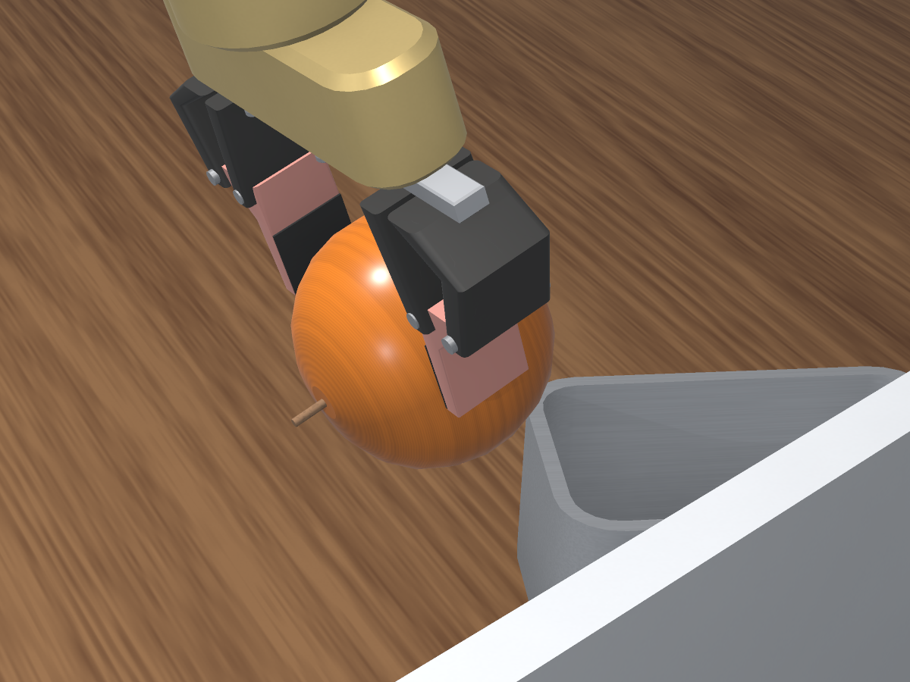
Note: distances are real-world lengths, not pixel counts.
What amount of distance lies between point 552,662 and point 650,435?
1.279ft

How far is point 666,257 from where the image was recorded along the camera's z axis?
3.024ft

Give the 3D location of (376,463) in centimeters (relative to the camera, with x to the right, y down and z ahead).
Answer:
(-3.0, 4.7, 76.6)

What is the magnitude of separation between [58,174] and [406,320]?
501 millimetres

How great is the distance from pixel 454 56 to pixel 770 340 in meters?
0.335

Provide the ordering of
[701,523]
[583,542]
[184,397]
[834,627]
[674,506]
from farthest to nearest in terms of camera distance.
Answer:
1. [184,397]
2. [674,506]
3. [583,542]
4. [834,627]
5. [701,523]

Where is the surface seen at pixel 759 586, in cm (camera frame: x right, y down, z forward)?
(5.8, 4.6, 37.4)

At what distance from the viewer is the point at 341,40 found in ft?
1.483

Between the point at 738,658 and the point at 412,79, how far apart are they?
5.87 inches

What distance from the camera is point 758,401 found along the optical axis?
71.5 centimetres

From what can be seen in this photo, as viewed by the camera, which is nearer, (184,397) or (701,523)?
(701,523)

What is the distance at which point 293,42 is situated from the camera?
45.5 centimetres

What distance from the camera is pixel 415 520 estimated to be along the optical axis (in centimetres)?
73.5

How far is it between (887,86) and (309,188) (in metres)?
0.631

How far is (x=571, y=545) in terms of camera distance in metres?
0.636

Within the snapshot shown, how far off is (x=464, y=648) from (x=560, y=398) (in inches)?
14.67

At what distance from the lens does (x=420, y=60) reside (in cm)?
44.2

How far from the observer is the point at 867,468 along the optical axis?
1.271 feet

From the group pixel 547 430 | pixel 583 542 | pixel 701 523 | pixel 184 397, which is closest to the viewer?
pixel 701 523

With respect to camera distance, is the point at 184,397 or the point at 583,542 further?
the point at 184,397

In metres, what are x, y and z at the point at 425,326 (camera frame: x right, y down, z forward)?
(-0.007, -0.003, 0.482)

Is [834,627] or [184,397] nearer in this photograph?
[834,627]

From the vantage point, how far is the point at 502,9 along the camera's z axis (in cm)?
118.5
